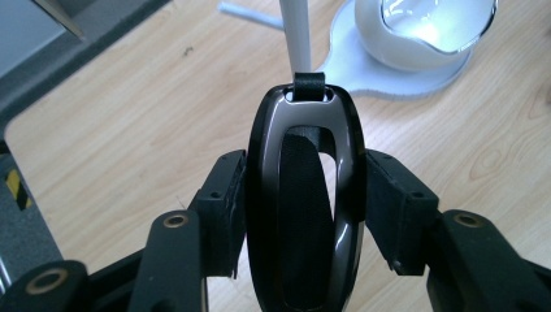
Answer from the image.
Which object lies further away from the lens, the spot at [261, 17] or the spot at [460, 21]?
spot at [460, 21]
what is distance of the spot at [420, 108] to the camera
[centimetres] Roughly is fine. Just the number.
33
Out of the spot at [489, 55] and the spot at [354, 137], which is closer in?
spot at [354, 137]
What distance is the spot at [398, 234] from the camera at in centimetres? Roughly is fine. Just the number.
8
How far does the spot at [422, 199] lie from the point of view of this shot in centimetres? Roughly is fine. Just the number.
7
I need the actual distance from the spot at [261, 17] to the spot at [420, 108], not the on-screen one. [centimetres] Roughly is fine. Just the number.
22
